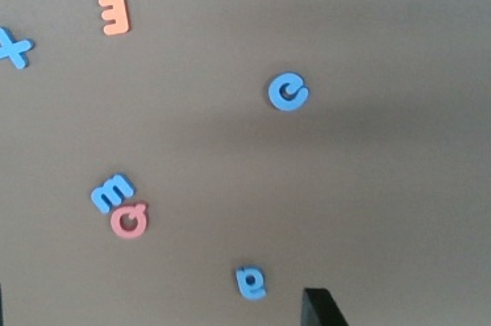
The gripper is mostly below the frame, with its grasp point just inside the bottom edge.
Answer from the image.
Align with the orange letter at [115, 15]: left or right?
Left.
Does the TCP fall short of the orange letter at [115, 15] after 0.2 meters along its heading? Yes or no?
Yes.
